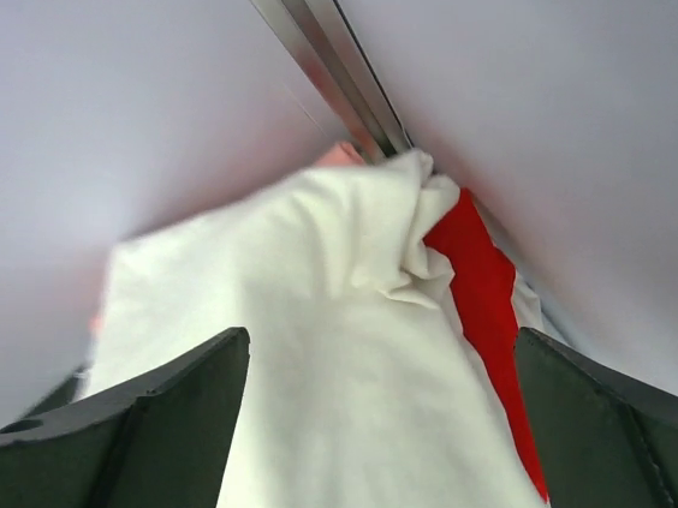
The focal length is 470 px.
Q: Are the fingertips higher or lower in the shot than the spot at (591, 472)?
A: higher
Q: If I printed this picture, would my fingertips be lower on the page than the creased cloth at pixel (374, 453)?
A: no
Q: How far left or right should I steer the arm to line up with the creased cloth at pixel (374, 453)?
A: left: 3 mm
